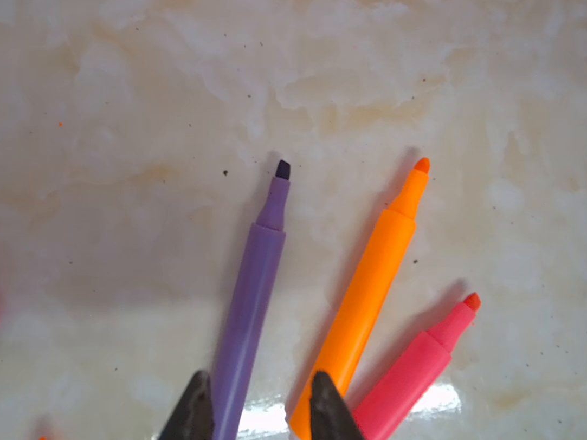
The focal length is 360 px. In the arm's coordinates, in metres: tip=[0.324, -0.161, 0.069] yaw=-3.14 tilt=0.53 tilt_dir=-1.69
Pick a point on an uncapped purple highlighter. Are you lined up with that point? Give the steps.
Uncapped purple highlighter: at (253, 310)
Going straight down, the gripper lands at: (245, 330)
Error right in the image: about 0.004 m
Error up in the image: about 0.007 m
Image right, in the arm's axes = (cos(yaw), sin(yaw)) = (cos(-3.14), sin(-3.14)) = (-1.000, -0.002)
Image up, in the arm's axes = (-sin(yaw), cos(yaw)) = (0.002, -1.000)
Move = error right * image right + error up * image up = 0.004 * (-1.000, -0.002) + 0.007 * (0.002, -1.000) = (-0.004, -0.007) m
New position = tip + move = (0.324, -0.161) + (-0.004, -0.007) = (0.320, -0.168) m
Length of the move = sqrt((-0.004)^2 + (-0.007)^2) = 0.008 m
Lined up (within 0.02 m)? 0.008 < 0.02, so yes
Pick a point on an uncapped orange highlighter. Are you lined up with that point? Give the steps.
Uncapped orange highlighter: at (368, 294)
Going straight down, the gripper lands at: (245, 330)
Error right in the image: about 0.050 m
Error up in the image: about 0.013 m
Image right, in the arm's axes = (cos(yaw), sin(yaw)) = (cos(-3.14), sin(-3.14)) = (-1.000, -0.002)
Image up, in the arm's axes = (-sin(yaw), cos(yaw)) = (0.002, -1.000)
Move = error right * image right + error up * image up = 0.050 * (-1.000, -0.002) + 0.013 * (0.002, -1.000) = (-0.050, -0.013) m
New position = tip + move = (0.324, -0.161) + (-0.050, -0.013) = (0.274, -0.174) m
Length of the move = sqrt((-0.050)^2 + (-0.013)^2) = 0.052 m
Lined up (within 0.02 m)? 0.052 >= 0.02, so no
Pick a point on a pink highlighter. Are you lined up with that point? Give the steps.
Pink highlighter: at (411, 373)
Going straight down, the gripper lands at: (245, 330)
Error right in the image: about 0.069 m
Error up in the image: about -0.018 m
Image right, in the arm's axes = (cos(yaw), sin(yaw)) = (cos(-3.14), sin(-3.14)) = (-1.000, -0.002)
Image up, in the arm's axes = (-sin(yaw), cos(yaw)) = (0.002, -1.000)
Move = error right * image right + error up * image up = 0.069 * (-1.000, -0.002) + (-0.018) * (0.002, -1.000) = (-0.069, 0.018) m
New position = tip + move = (0.324, -0.161) + (-0.069, 0.018) = (0.255, -0.143) m
Length of the move = sqrt((-0.069)^2 + 0.018^2) = 0.071 m
Lined up (within 0.02 m)? 0.071 >= 0.02, so no
